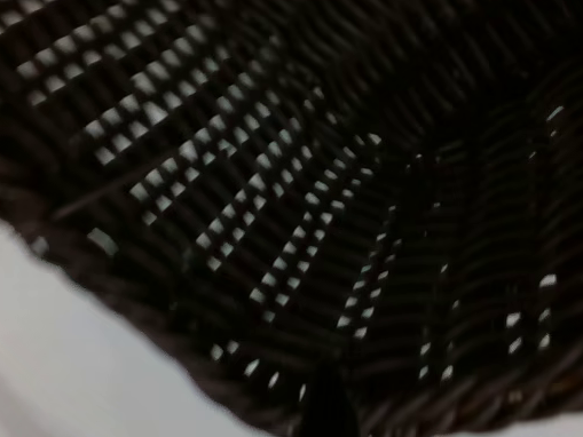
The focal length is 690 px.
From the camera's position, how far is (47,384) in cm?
46.5

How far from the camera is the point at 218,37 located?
0.739 ft

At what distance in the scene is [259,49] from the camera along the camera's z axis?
229 millimetres

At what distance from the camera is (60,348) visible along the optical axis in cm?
42.7

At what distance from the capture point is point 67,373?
44.2cm

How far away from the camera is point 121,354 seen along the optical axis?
1.308 ft

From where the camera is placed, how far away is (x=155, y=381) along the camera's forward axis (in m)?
0.401

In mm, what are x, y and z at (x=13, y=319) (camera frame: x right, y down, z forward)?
(-174, 64, 432)

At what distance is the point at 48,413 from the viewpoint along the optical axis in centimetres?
49.1

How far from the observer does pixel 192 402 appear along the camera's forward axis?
0.397m

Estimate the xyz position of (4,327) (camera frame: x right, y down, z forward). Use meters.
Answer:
(-0.185, 0.071, 0.444)
